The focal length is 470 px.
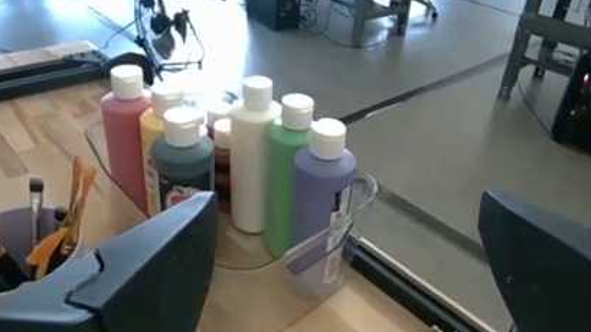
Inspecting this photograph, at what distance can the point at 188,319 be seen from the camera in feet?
0.298

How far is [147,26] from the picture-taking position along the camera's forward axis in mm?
2521

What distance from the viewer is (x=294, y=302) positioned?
0.393m

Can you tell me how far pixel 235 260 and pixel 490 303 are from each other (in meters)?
1.341

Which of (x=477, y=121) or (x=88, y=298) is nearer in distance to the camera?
(x=88, y=298)

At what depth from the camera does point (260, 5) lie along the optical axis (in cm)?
359.6

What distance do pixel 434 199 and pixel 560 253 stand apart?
2.003m

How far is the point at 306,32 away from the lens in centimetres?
363.3

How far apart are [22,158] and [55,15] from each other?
328.9cm

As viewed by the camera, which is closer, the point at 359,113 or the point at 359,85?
the point at 359,113

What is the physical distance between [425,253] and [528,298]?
1722 millimetres

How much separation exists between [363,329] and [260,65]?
274.5 centimetres

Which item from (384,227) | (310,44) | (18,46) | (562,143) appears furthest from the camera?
(310,44)

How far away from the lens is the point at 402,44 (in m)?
3.600

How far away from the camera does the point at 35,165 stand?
1.888 feet

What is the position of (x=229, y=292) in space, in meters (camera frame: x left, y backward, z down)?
(0.045, -0.335, 0.087)

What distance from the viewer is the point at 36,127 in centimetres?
64.7

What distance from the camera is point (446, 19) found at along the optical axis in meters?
4.237

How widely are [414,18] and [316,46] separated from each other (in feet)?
4.363

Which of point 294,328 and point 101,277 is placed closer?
point 101,277

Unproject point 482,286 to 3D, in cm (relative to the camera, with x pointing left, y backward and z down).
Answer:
(-64.3, -160.5, 41.2)

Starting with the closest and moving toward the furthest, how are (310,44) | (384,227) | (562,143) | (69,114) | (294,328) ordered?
(294,328) → (69,114) → (384,227) → (562,143) → (310,44)

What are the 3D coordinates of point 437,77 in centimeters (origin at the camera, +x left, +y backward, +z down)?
(-96.3, -310.3, -60.1)
